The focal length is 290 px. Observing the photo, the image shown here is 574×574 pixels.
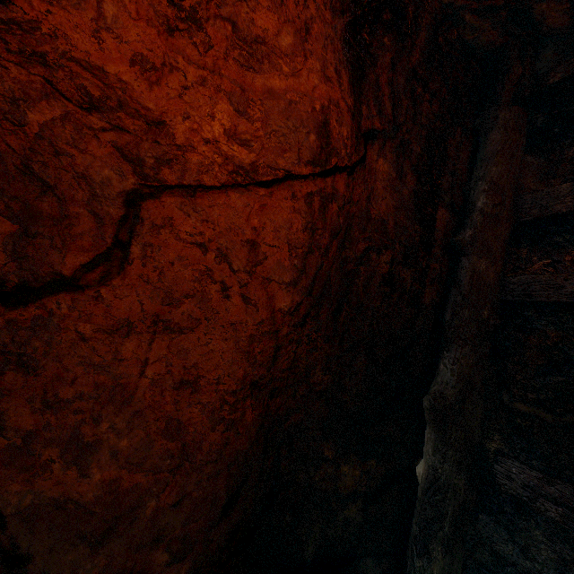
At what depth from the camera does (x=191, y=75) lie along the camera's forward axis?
1369 mm

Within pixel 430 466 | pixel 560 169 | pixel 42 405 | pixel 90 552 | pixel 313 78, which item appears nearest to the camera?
pixel 90 552

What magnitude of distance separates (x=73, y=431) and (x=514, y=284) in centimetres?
293

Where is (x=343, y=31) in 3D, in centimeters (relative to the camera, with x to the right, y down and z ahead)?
(38, -175, 196)

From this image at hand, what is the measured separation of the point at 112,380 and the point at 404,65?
309 centimetres

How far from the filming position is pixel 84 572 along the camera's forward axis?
99 cm

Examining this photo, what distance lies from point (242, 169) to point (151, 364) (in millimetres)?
1037

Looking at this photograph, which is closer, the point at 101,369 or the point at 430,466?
the point at 101,369

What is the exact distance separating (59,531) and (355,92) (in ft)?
9.19

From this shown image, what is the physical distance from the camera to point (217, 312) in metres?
1.39

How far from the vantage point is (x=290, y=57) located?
1.58 m

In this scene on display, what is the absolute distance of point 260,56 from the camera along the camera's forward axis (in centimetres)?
148

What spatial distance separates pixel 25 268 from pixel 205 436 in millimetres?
1031

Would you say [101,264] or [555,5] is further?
[555,5]

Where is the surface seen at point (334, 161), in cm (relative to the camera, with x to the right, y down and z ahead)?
(29, -77, 176)

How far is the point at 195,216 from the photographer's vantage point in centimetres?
138

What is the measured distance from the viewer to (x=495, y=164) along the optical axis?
2.46 metres

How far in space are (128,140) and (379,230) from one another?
5.91 feet

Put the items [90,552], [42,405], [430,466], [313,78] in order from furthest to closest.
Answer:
[430,466]
[313,78]
[42,405]
[90,552]

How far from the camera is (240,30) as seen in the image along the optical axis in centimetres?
142

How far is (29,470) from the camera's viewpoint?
1.06 metres

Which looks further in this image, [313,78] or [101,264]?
[313,78]

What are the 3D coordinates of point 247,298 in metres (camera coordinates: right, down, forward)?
(-0.20, 0.06, 1.44)
